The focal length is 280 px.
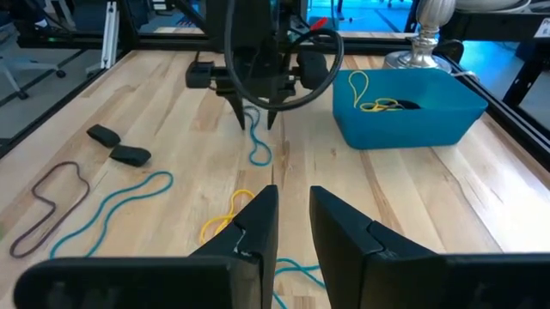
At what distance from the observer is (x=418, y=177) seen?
0.35 metres

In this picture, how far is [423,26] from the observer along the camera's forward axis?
50.4 centimetres

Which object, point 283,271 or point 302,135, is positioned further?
point 302,135

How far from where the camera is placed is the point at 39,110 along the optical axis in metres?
2.02

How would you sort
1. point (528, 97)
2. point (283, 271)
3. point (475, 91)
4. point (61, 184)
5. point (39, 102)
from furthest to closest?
1. point (39, 102)
2. point (528, 97)
3. point (475, 91)
4. point (61, 184)
5. point (283, 271)

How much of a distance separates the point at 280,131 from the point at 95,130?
266mm

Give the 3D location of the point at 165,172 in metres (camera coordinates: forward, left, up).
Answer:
(0.354, 0.136, -0.025)

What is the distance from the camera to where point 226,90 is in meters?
0.37

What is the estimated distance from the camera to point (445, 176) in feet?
1.16

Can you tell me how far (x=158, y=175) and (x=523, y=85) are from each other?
80.83 inches

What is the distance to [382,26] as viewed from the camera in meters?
3.54

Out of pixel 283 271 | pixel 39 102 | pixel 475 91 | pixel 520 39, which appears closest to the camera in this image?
pixel 283 271

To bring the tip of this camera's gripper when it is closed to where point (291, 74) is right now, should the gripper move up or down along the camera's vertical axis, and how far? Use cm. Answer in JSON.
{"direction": "up", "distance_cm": 12.5}

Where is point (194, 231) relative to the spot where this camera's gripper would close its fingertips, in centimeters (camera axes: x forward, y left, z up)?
(17.8, 9.1, -6.2)

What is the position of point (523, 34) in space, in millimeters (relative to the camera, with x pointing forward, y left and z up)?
(1054, -951, 448)

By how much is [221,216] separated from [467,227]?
262 millimetres

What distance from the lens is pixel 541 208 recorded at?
1.031 ft

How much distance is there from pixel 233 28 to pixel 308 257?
0.734 feet

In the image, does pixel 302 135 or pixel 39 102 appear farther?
pixel 39 102

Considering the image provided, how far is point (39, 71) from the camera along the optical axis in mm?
2515

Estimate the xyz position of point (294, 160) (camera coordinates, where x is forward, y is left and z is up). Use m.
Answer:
(0.373, -0.028, -0.011)

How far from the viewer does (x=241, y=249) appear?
60 millimetres

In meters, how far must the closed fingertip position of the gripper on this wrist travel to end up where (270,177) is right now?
0.24

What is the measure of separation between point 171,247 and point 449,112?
1.197ft

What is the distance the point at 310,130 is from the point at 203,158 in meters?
0.17

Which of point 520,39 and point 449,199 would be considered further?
point 520,39

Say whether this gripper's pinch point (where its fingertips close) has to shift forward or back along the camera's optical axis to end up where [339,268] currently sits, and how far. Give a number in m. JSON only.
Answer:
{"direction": "back", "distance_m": 0.033}
